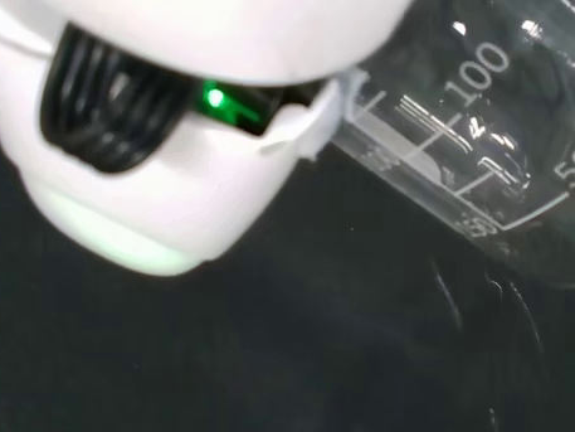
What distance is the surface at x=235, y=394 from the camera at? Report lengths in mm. Depth: 254 millimeters.
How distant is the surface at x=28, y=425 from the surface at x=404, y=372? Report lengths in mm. They're about 126 millimeters apart.
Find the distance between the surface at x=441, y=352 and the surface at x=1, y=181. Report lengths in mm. approx 160 millimeters
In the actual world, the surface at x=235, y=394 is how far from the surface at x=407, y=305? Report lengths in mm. It comes to 70 millimeters.
